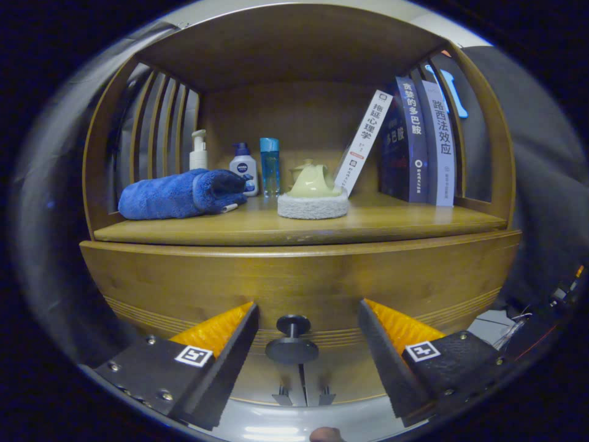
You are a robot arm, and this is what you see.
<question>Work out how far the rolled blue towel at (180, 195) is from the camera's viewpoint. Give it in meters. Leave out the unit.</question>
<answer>0.204</answer>
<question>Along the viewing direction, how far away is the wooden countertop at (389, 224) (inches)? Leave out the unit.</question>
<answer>6.2</answer>
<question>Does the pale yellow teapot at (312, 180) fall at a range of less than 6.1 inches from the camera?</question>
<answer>Nope</answer>
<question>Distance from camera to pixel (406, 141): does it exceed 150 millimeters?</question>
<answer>Yep</answer>
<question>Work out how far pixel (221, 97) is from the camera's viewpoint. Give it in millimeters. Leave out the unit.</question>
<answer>429</answer>
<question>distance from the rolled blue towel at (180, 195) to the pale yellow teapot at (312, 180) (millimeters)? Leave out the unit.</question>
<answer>150</answer>
